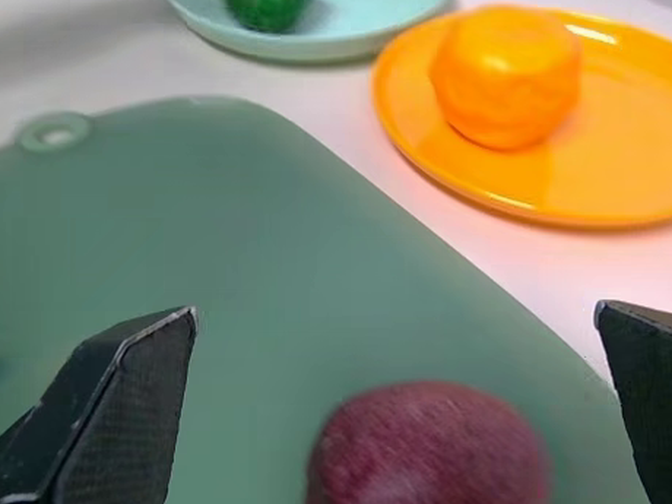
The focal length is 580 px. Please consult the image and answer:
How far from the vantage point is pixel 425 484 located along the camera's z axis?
0.420ft

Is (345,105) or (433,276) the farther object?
(345,105)

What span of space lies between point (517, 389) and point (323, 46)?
23.6 cm

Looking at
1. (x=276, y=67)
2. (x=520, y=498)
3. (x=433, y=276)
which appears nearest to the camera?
(x=520, y=498)

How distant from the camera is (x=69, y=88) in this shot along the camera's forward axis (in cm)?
34.0

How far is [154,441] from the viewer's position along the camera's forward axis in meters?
0.078

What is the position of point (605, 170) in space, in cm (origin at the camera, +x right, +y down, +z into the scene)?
(13.1, -3.9, 27.9)

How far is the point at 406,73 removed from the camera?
0.341 metres

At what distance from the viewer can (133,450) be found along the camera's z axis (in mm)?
71

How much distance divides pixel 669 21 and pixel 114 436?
458mm

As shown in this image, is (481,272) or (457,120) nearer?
(481,272)

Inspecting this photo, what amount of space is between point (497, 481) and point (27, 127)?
11.57 inches

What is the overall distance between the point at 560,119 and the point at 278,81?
0.526 ft

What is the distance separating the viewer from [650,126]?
30.4 cm

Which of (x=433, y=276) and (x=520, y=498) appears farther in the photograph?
(x=433, y=276)

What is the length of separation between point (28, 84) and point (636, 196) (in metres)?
0.337

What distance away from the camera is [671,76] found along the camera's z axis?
0.328m

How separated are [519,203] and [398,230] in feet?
0.175

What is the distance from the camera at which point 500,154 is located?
29.0cm

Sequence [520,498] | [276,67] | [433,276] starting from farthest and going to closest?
[276,67]
[433,276]
[520,498]

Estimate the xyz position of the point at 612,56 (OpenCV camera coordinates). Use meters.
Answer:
(0.165, -0.116, 0.346)

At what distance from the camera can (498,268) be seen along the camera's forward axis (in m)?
0.241

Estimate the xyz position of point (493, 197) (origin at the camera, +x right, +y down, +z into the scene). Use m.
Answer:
(0.069, -0.023, 0.254)
